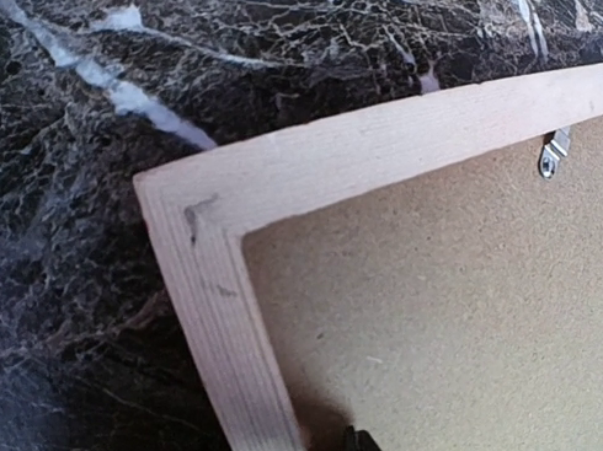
Looking at this photo, would you say pixel 79,15 is nearer to the camera than pixel 574,360?

Yes

What's the z-distance of pixel 570,227 from the camera?

Roughly 12 cm from the viewpoint.

Range to pixel 352,113?

Close to 8 cm.

How far away does pixel 535,261 sit from the point where this was shot?

Estimated at 11 cm.

